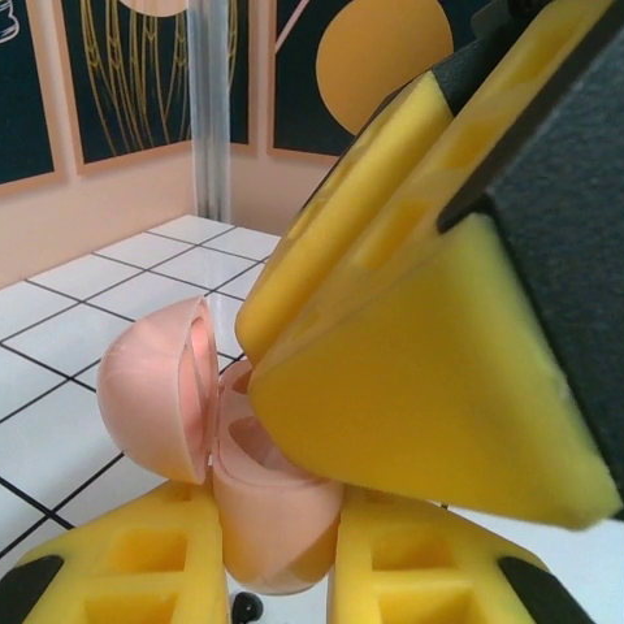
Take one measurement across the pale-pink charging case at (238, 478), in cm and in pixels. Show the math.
True span: about 5.0 cm
Endpoints: (128, 329), (316, 582)
Span in pixels = sqrt((316 - 128)^2 + (582 - 329)^2) = 315 px
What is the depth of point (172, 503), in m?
0.078
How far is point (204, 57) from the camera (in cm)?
73.5
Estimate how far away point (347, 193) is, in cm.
9.4
